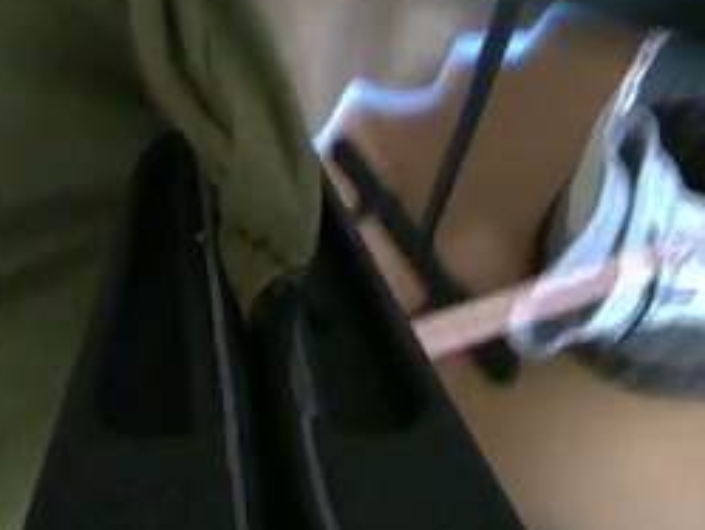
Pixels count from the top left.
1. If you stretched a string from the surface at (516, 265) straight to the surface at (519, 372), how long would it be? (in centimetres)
15 cm
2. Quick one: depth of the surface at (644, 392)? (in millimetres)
1257 mm
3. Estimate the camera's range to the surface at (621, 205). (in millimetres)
842 mm
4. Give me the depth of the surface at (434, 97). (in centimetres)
140 cm
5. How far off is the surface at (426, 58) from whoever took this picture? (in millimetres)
1299 mm
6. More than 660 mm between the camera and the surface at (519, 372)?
yes
